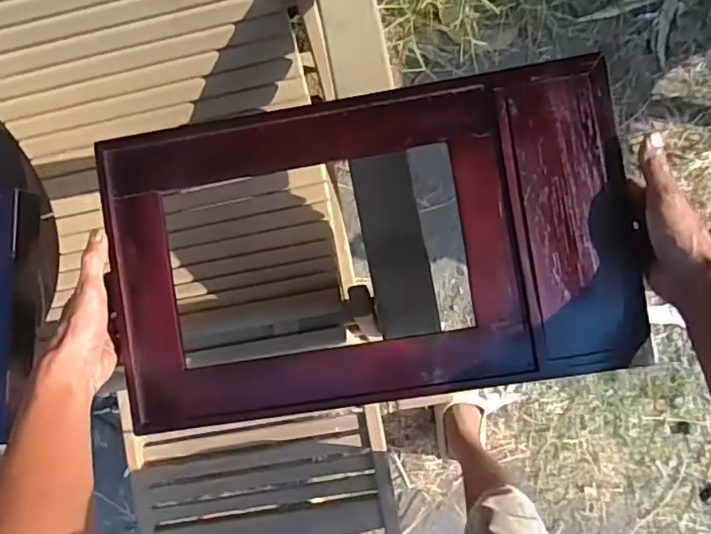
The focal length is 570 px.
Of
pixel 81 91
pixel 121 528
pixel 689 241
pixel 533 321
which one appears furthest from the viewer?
pixel 121 528

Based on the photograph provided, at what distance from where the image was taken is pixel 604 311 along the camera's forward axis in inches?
22.41

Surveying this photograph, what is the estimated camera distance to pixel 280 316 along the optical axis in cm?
82.3

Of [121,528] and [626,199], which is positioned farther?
[121,528]

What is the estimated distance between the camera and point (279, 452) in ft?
3.799

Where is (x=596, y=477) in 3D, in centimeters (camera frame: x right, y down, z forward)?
(49.5, 43.2, 118.6)

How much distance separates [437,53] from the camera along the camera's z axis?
3.777 feet

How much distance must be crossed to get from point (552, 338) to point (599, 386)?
0.687m

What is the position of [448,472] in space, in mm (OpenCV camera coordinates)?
(197, 435, 1212)

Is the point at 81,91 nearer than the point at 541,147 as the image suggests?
No

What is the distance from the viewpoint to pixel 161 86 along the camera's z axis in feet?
2.772

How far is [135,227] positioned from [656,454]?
1121 millimetres

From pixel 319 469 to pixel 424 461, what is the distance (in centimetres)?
22.7

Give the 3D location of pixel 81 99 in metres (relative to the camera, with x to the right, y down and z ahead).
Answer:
(-0.418, -0.256, 0.854)

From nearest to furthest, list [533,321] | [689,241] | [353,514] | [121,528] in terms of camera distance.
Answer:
[689,241] → [533,321] → [353,514] → [121,528]

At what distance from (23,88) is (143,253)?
0.426m

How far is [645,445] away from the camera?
118.8cm

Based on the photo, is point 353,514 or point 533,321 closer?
point 533,321

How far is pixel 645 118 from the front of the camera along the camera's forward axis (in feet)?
3.725

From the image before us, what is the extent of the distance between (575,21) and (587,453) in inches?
34.18

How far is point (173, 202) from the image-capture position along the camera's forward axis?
0.909 m

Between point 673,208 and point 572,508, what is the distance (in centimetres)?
89.4

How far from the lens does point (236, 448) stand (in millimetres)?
1124
